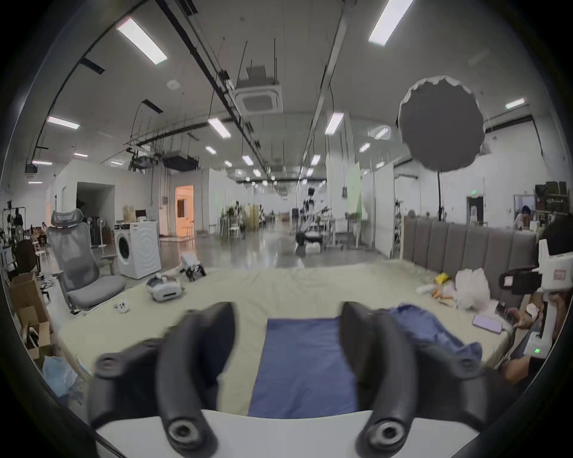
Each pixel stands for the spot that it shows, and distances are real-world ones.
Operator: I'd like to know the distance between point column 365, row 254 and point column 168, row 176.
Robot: Roughly 8.35 m
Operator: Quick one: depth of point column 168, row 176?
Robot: Roughly 6.37 m
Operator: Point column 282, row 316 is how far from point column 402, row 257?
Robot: Roughly 1.21 m
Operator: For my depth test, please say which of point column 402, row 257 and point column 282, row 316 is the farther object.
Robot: Point column 402, row 257
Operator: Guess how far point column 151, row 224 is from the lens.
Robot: Roughly 2.14 m
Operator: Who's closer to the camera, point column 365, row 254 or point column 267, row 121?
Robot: Point column 365, row 254
